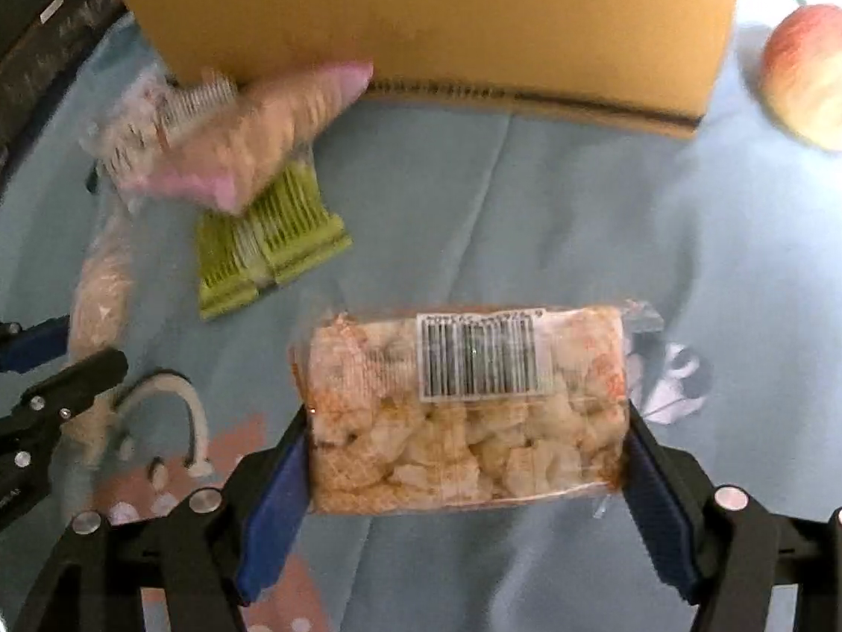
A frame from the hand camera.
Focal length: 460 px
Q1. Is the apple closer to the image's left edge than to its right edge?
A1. no

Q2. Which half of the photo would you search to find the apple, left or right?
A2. right

